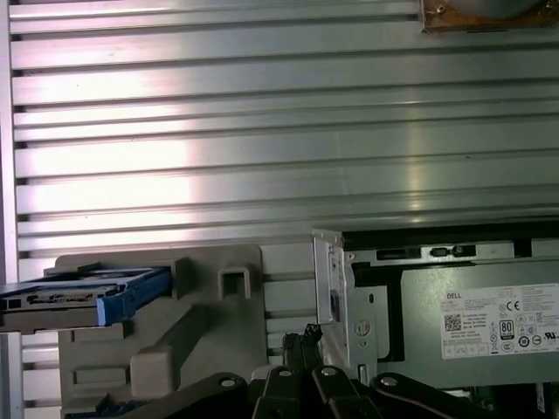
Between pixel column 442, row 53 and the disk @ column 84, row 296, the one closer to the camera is the disk @ column 84, row 296.
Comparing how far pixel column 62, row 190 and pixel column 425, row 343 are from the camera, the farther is pixel column 62, row 190.
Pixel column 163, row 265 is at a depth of 33.1 cm.
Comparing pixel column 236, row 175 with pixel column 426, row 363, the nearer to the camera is pixel column 426, row 363.
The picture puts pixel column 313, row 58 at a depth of 37.7 cm.
